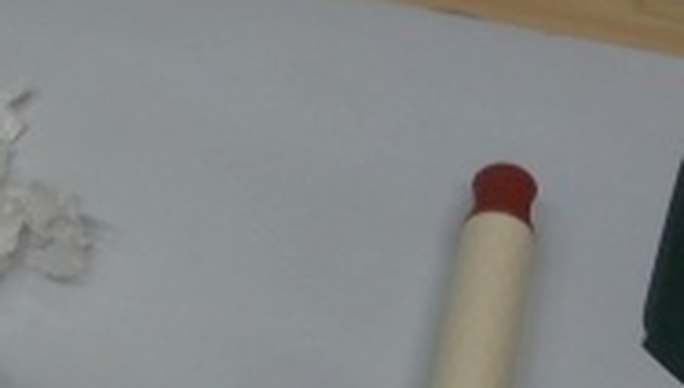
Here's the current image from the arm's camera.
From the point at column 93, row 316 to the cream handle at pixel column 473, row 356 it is 11.9 cm.
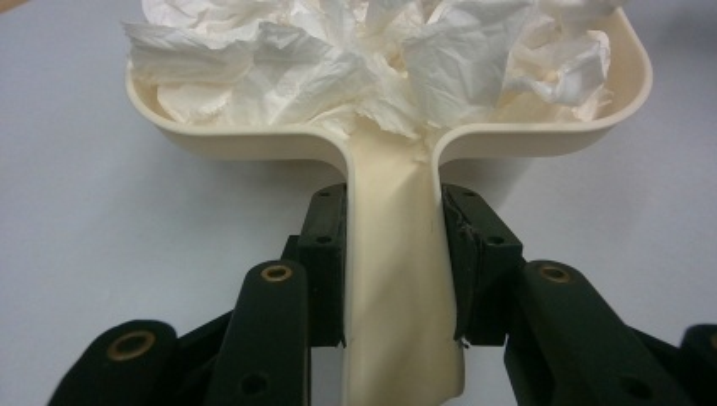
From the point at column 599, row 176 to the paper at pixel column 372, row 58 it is 13.0 cm.
